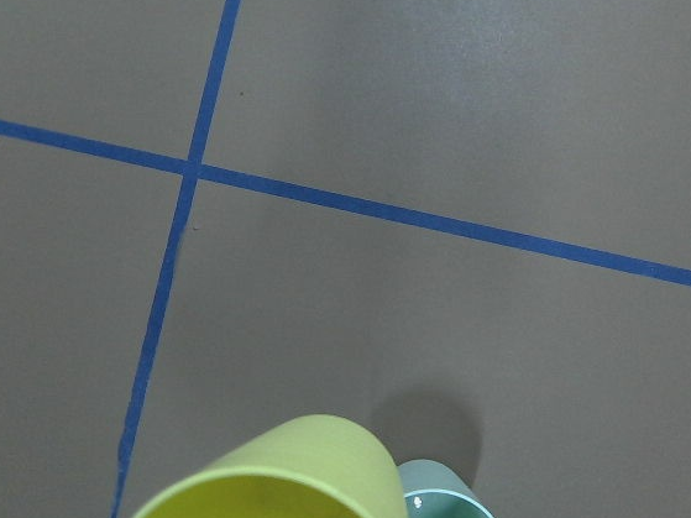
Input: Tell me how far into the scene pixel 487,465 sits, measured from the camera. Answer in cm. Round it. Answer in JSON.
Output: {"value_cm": 37}
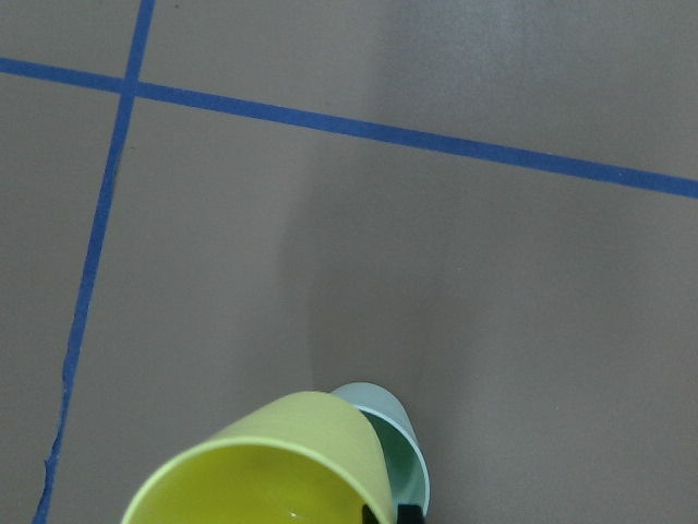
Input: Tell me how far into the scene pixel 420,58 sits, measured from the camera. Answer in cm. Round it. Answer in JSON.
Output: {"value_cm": 31}
